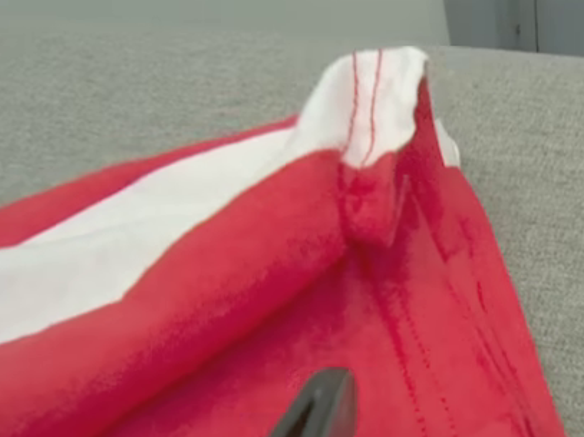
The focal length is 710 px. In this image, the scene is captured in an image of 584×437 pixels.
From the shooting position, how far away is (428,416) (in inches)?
5.51

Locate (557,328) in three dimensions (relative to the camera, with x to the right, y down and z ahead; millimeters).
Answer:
(62, 25, 157)

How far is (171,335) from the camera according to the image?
157mm

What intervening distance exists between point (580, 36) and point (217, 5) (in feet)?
0.95

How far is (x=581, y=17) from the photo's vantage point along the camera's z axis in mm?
485

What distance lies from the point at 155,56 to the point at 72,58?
35mm

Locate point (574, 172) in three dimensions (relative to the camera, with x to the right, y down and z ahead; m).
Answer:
(0.080, -0.014, 0.196)

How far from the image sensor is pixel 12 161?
0.26m

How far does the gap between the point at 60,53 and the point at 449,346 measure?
0.22 meters

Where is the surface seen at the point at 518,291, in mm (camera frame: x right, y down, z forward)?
(55, 17, 169)

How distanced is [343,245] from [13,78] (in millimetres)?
187

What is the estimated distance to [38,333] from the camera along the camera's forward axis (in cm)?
16.4

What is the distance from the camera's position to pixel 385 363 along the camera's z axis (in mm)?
155

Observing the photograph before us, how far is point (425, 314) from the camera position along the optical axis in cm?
16.3

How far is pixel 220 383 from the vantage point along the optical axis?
167mm

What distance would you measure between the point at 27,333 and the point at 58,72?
0.16 metres

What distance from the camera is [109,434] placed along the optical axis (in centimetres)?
16.1
